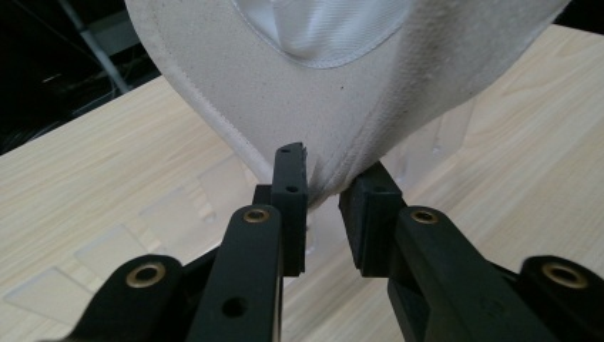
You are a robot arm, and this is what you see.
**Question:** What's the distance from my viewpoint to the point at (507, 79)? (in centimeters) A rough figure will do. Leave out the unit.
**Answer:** 30

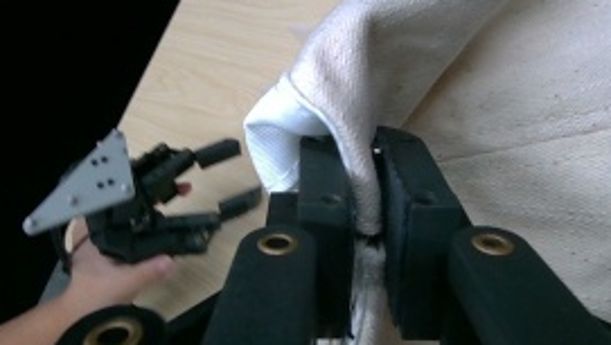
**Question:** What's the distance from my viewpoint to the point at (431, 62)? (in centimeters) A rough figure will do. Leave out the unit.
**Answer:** 13

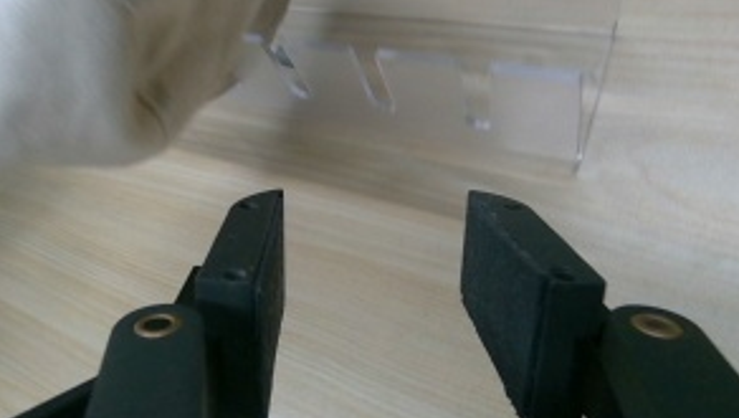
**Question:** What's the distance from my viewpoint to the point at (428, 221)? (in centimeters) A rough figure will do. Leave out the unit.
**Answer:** 23

